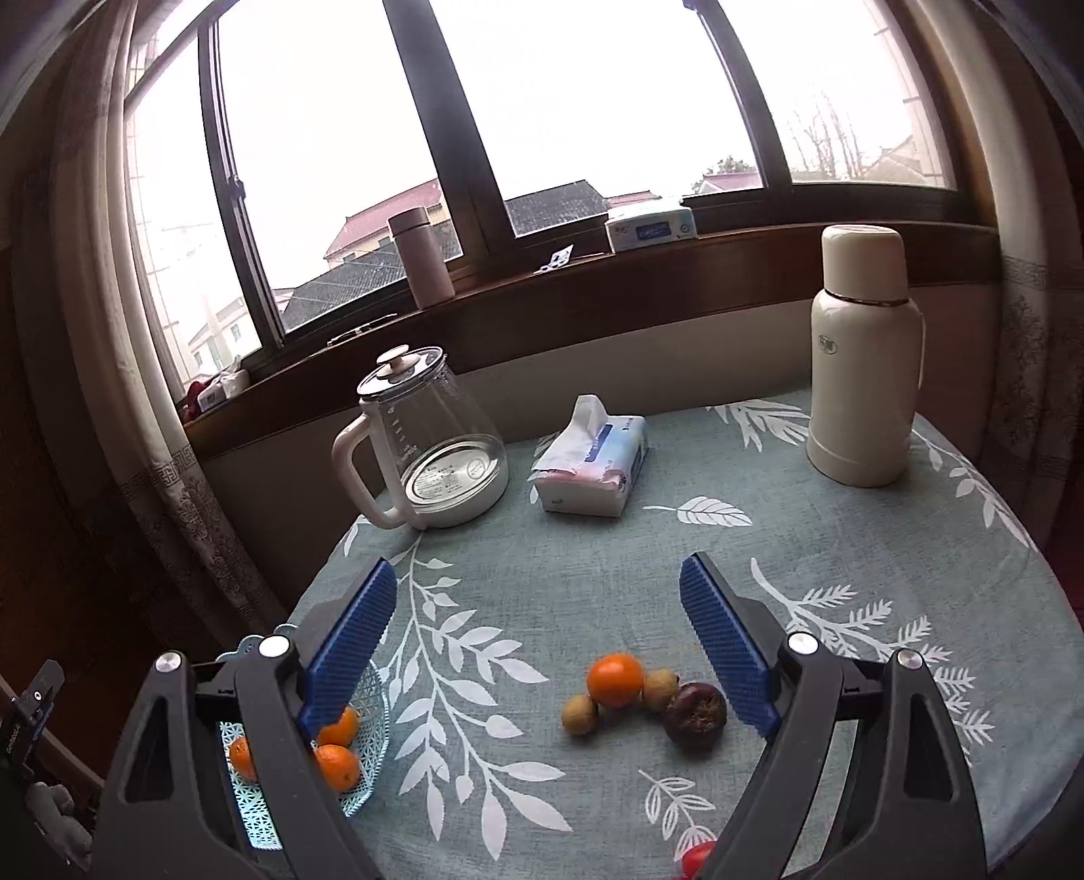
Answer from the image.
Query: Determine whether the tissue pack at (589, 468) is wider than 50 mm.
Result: Yes
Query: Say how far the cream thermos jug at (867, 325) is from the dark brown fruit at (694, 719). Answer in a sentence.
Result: The actual distance between the cream thermos jug at (867, 325) and the dark brown fruit at (694, 719) is close to 33.2 cm.
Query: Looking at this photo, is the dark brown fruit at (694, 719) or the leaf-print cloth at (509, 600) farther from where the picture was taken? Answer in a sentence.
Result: Checking the dark brown fruit at (694, 719) against the leaf-print cloth at (509, 600), the farther from the camera turns out to be the leaf-print cloth.
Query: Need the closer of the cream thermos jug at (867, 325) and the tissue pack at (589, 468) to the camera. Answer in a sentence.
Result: Between the tissue pack at (589, 468) and the cream thermos jug at (867, 325), the nearer to the camera turns out to be the cream thermos jug.
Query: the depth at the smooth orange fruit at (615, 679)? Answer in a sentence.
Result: Looking through the camera, the smooth orange fruit at (615, 679) is about 23.6 cm away.
